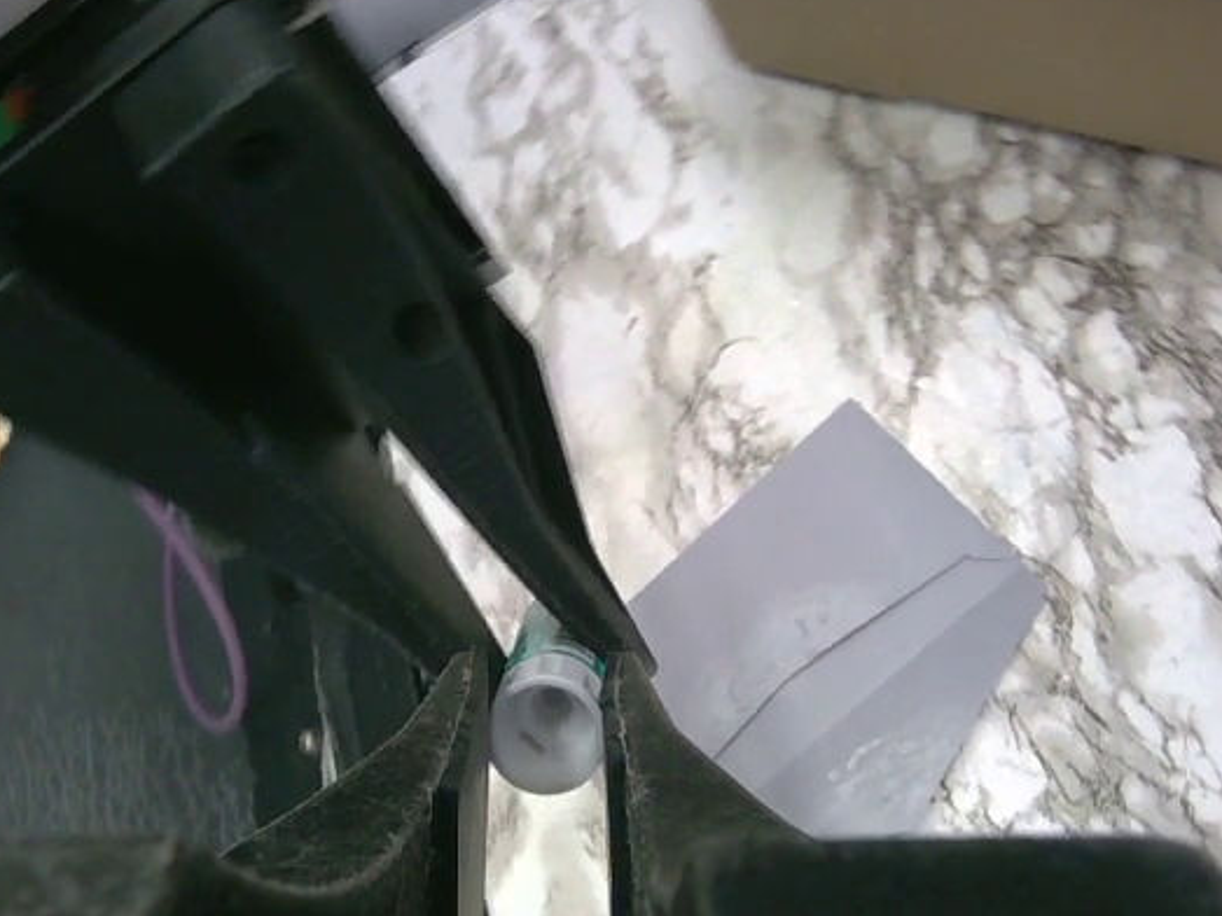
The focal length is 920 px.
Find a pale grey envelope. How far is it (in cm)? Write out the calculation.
Pixel: (835, 632)
Endpoints: (719, 521), (959, 744)
Span in the image = sqrt((959 - 719)**2 + (744 - 521)**2) = 328 px
Physical span ~ 15.2 cm
Distance = focal length * physical span / span in the image = 920 * 15.2 / 328 = 42.6 cm
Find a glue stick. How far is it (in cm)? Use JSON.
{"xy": [545, 718], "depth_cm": 14.5}
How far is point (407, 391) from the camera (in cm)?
13.7
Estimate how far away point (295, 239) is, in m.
0.12
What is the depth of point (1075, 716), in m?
0.38
